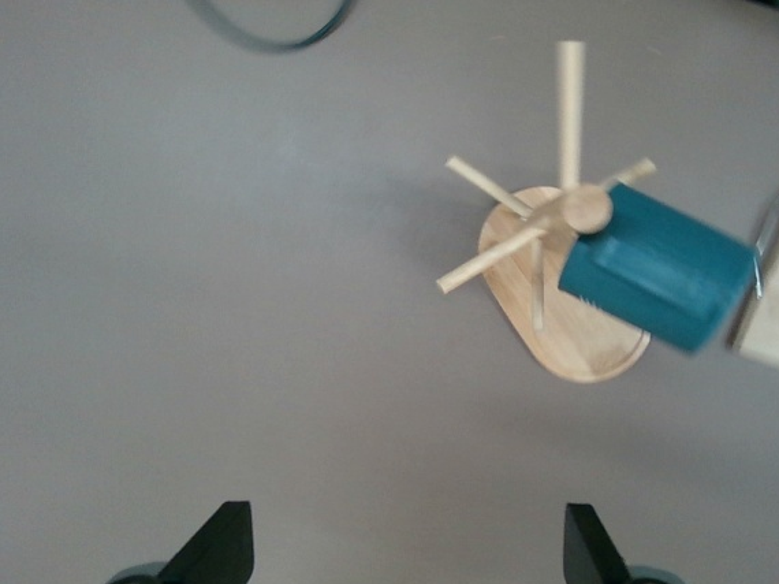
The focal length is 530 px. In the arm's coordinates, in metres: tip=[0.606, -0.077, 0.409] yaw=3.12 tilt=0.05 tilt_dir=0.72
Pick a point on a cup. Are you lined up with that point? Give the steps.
Cup: at (656, 270)
Spot straight below the gripper: (447, 344)
Gap right in the picture: about 0.126 m
Gap up in the picture: about 0.079 m
Picture right, in the arm's axes = (cos(yaw), sin(yaw)) = (cos(3.12), sin(3.12)) = (-1.000, 0.022)
Picture up, in the arm's axes = (-sin(yaw), cos(yaw)) = (-0.022, -1.000)
Move = gap right * picture right + gap up * picture up = 0.126 * (-1.000, 0.022) + 0.079 * (-0.022, -1.000) = (-0.128, -0.076) m
New position = tip + move = (0.606, -0.077) + (-0.128, -0.076) = (0.478, -0.153) m
Length of the move = sqrt((-0.128)^2 + (-0.076)^2) = 0.149 m
Lined up (within 0.02 m)? 0.149 >= 0.02, so no
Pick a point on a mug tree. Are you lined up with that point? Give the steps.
Mug tree: at (580, 335)
Spot straight below the gripper: (447, 344)
Gap right in the picture: about 0.141 m
Gap up in the picture: about 0.009 m
Picture right, in the arm's axes = (cos(yaw), sin(yaw)) = (cos(3.12), sin(3.12)) = (-1.000, 0.022)
Picture up, in the arm's axes = (-sin(yaw), cos(yaw)) = (-0.022, -1.000)
Move = gap right * picture right + gap up * picture up = 0.141 * (-1.000, 0.022) + 0.009 * (-0.022, -1.000) = (-0.141, -0.006) m
New position = tip + move = (0.606, -0.077) + (-0.141, -0.006) = (0.465, -0.083) m
Length of the move = sqrt((-0.141)^2 + (-0.006)^2) = 0.141 m
Lined up (within 0.02 m)? 0.141 >= 0.02, so no
